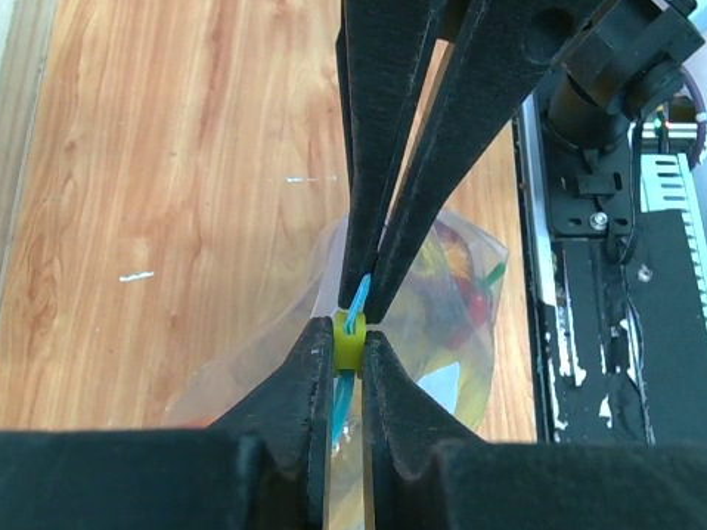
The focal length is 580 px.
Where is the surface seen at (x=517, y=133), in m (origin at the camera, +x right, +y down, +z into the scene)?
(0.137, -0.110, 0.481)

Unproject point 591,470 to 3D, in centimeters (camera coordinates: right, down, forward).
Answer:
(1.4, 1.2, 3.3)

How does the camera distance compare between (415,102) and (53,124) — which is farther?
(53,124)

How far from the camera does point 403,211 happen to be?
0.407 ft

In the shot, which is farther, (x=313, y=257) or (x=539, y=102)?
(x=539, y=102)

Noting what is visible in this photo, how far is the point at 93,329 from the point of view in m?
0.425

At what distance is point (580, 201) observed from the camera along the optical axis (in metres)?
0.445

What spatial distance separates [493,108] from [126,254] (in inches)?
15.52

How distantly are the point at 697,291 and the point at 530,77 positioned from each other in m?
0.393

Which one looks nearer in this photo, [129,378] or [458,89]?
[458,89]

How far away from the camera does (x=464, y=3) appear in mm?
98

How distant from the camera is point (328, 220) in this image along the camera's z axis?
0.454m

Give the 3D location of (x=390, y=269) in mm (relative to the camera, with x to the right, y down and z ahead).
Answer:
(8, 1, 134)

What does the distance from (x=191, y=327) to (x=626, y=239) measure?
1.086ft

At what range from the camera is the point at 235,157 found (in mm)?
473

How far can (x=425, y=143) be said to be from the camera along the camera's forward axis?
0.114m

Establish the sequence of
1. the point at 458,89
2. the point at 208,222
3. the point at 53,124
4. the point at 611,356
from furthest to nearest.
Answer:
the point at 53,124
the point at 208,222
the point at 611,356
the point at 458,89

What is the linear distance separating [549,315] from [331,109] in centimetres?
24.2

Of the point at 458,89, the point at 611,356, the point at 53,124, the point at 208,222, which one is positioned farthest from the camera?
the point at 53,124

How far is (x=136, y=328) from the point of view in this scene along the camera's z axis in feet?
1.392

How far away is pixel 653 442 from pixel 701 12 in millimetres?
269

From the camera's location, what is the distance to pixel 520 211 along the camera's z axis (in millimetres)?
457

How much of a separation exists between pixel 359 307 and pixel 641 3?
1.005ft
